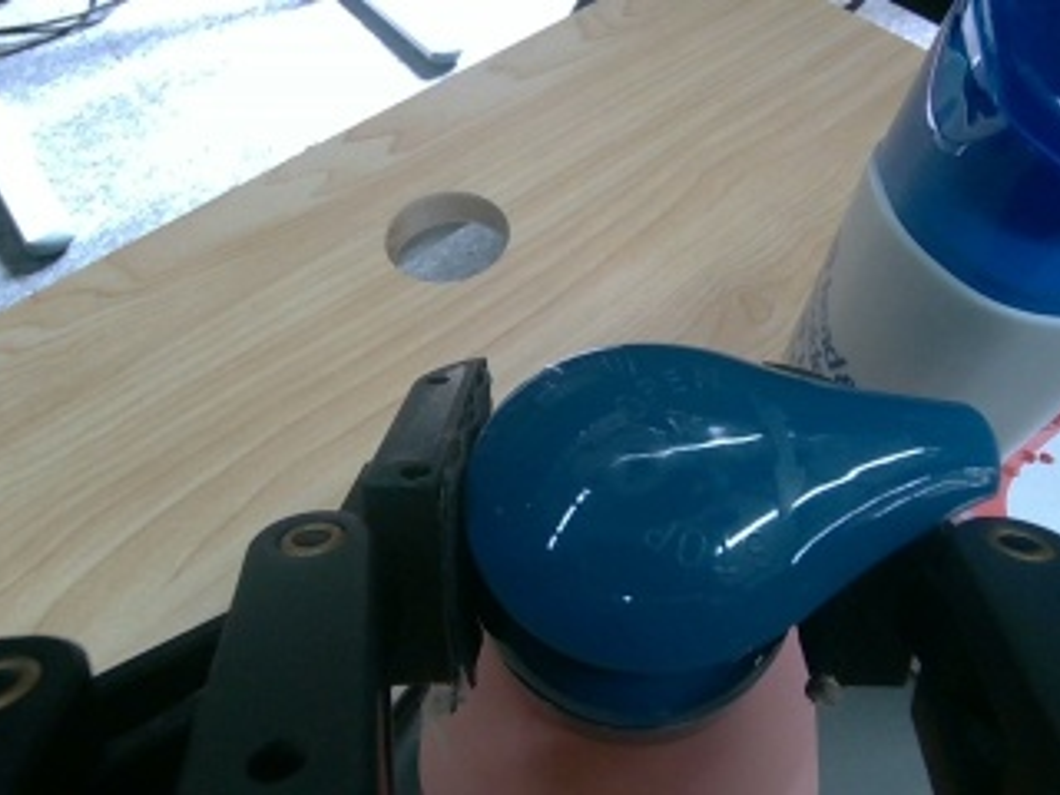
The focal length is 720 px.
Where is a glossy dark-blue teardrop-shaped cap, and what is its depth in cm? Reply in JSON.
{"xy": [693, 485], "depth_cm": 7.3}
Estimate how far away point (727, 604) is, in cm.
7.1
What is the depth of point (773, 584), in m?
0.071
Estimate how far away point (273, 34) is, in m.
1.390
